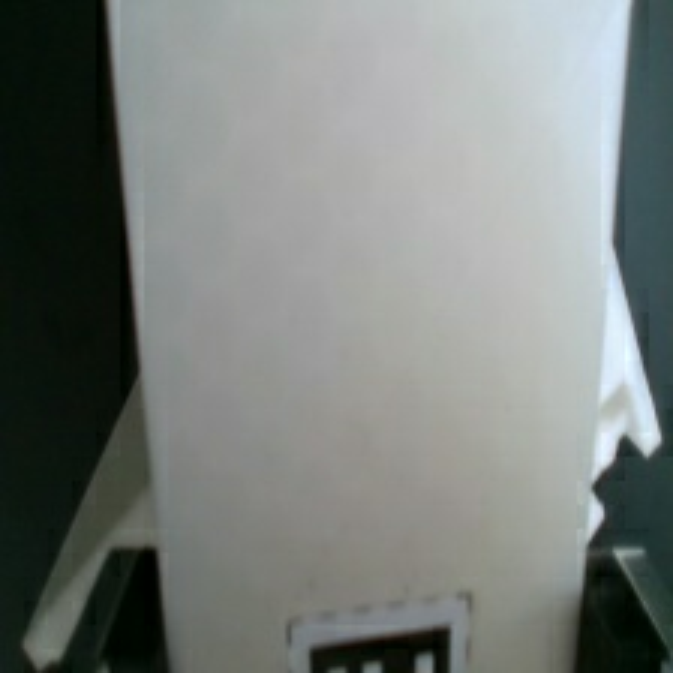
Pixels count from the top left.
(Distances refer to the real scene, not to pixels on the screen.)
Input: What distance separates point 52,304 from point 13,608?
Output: 3.7 inches
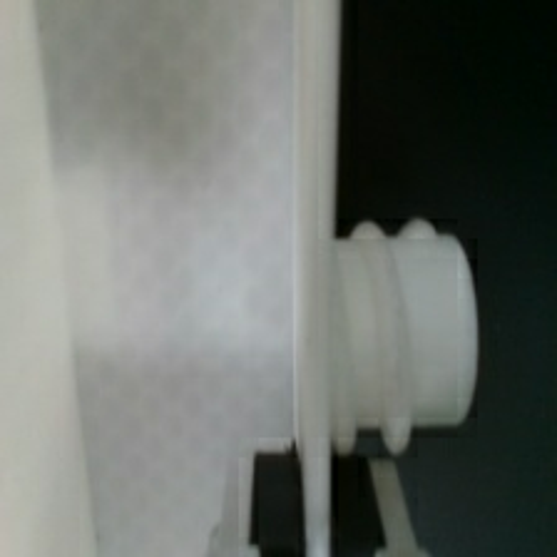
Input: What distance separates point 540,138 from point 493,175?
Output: 0.5 inches
